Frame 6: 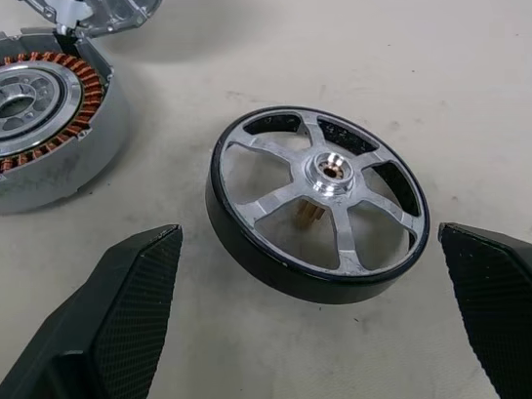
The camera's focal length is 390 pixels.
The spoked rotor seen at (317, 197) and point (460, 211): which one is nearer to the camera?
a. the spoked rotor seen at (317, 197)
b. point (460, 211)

a

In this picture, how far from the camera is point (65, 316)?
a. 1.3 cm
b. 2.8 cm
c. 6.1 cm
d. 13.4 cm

c

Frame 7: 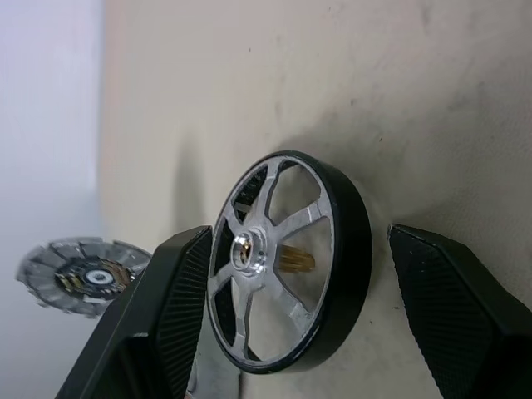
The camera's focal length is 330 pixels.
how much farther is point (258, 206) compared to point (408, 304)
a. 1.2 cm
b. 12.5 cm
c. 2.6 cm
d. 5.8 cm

c

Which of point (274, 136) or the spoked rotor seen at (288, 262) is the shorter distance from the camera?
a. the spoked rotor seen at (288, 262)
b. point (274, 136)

a

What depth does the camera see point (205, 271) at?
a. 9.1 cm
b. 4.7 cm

a

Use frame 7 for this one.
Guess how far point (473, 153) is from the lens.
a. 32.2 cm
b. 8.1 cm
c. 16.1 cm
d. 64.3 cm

b

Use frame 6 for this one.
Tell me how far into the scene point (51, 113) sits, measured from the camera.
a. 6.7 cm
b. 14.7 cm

b

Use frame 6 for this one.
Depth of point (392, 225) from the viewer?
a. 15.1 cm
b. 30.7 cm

a

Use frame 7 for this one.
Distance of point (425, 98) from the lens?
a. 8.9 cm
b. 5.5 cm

a

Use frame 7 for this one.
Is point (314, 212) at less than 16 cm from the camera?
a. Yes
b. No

a

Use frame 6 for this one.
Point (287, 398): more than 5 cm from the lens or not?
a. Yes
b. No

a

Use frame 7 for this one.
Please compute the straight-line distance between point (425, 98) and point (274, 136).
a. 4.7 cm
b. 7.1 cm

b

